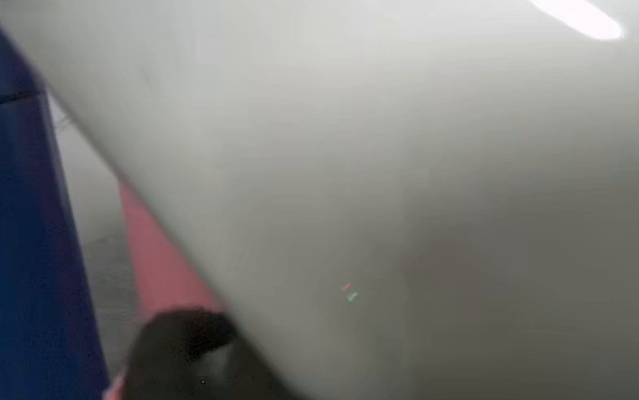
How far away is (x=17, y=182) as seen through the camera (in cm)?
26.5

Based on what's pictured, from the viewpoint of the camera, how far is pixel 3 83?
0.253 m

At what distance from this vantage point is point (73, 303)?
0.302m

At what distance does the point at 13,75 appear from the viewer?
0.840 ft
